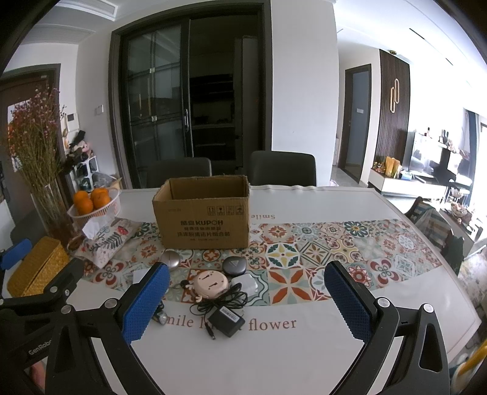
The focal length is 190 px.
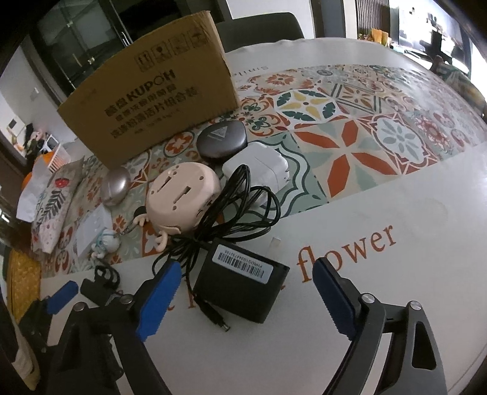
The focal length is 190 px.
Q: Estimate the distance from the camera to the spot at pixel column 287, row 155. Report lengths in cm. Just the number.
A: 18.1
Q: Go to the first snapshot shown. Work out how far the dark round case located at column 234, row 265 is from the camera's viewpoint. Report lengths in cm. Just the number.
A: 40.3
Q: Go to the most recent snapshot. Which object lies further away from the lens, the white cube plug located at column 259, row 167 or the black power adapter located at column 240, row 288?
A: white cube plug
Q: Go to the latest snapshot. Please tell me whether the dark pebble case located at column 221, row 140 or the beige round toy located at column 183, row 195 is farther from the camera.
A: dark pebble case
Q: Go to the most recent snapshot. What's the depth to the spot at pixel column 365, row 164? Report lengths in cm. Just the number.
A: 15.6
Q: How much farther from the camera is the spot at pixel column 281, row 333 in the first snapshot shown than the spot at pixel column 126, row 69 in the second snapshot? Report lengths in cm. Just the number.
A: 15.1
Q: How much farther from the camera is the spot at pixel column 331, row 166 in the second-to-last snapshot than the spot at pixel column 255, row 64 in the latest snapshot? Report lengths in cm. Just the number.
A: 131.7
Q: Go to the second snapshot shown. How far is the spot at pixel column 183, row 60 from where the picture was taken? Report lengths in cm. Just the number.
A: 15.2
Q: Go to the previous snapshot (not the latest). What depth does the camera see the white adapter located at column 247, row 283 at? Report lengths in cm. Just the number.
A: 35.6
